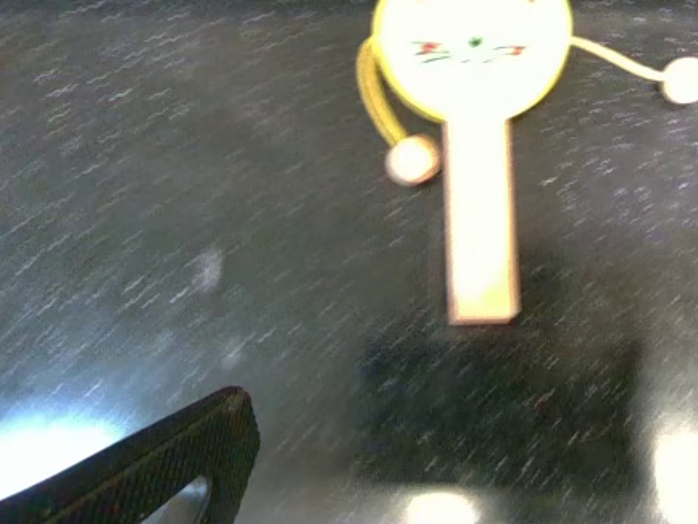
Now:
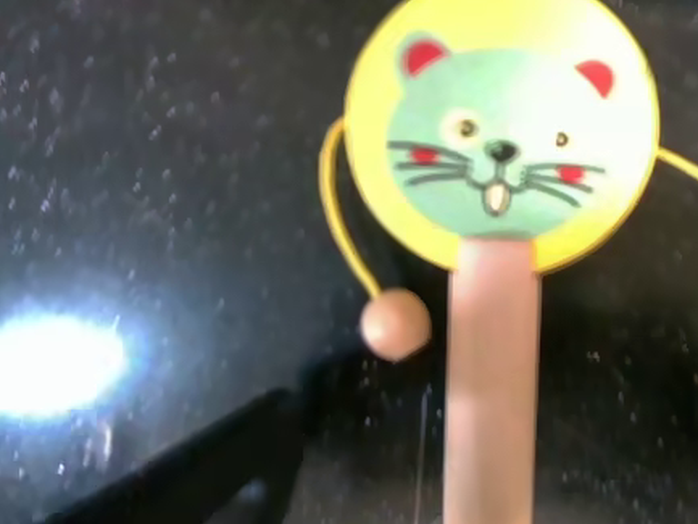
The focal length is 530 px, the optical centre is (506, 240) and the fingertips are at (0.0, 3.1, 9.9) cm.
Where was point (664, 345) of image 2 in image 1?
[594, 168]
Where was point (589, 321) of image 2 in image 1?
[543, 158]
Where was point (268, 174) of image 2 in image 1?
[320, 83]
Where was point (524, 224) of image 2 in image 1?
[492, 82]
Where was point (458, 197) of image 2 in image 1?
[451, 69]
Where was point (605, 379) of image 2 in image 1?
[555, 197]
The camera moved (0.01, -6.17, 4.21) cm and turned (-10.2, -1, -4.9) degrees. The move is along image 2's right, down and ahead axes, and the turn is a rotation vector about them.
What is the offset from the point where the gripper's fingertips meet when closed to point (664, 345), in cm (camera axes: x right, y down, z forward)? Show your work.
Same point in image 1: (594, 168)
Lens distortion: small
Corrected for the turn = (594, 168) rotated by (10.2, 1, 4.9) degrees = (618, 77)
Shift in y = 77 - 345 = -268 px
Pixels from centre = 77 - 240 = -163 px
Depth = (focal length * move down - pixels from centre * move ahead) / shift = (530 * (-6.17) - (-163) * 4.21) / (-268) = (-3270.1 - (-686.23)) / (-268) = -2583.87 / (-268) = 9.6 cm
Right of the camera = (x - centre x) * depth / focal length = (664 - 506) * 9.6 / 530 = 2.9 cm
Down from the camera = (y - centre y) * depth / focal length = (345 - 240) * 9.6 / 530 = 1.9 cm
Offset = (right, down, depth) - fingertips = (2.9, 1.9, 9.6) - (0.0, 3.1, 9.9) = (2.9, -1.2, -0.3) cm
Between the fingers? maybe
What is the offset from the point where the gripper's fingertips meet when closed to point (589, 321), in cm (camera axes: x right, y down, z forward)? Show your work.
Same point in image 1: (543, 158)
Lens distortion: small
Corrected for the turn = (543, 158) rotated by (10.2, 1, 4.9) degrees = (566, 62)
Shift in y = 62 - 321 = -259 px
Pixels from centre = 62 - 240 = -178 px
Depth = (focal length * move down - pixels from centre * move ahead) / shift = (530 * (-6.17) - (-178) * 4.21) / (-259) = (-3270.1 - (-749.38)) / (-259) = -2520.72 / (-259) = 9.7 cm
Right of the camera = (x - centre x) * depth / focal length = (589 - 506) * 9.7 / 530 = 1.5 cm
Down from the camera = (y - centre y) * depth / focal length = (321 - 240) * 9.7 / 530 = 1.5 cm
Offset = (right, down, depth) - fingertips = (1.5, 1.5, 9.7) - (0.0, 3.1, 9.9) = (1.5, -1.6, -0.2) cm
Between the fingers? maybe
